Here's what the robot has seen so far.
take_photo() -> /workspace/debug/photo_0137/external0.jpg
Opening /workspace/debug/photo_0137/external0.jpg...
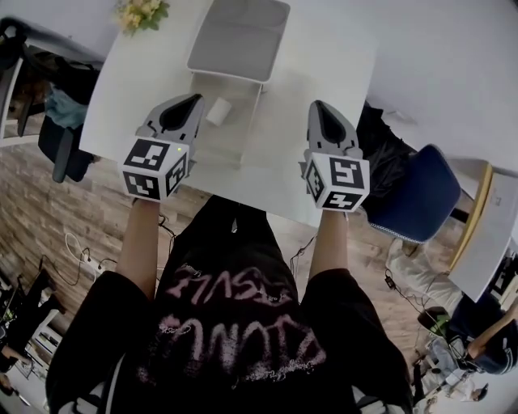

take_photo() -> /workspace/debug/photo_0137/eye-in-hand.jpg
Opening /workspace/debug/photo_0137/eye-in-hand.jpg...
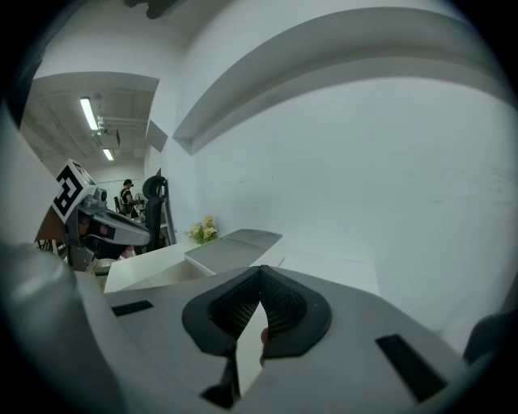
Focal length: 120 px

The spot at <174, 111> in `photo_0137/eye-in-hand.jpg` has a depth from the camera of 68.6 cm.
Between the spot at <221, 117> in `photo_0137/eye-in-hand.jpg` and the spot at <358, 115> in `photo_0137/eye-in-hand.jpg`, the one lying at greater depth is the spot at <221, 117> in `photo_0137/eye-in-hand.jpg`.
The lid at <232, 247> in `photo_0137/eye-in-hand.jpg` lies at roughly 34.0 cm from the camera.
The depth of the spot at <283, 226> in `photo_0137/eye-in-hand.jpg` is 45.5 cm.
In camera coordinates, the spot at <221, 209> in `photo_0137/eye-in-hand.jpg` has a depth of 68.8 cm.
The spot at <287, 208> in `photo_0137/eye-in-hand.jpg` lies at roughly 43.4 cm from the camera.
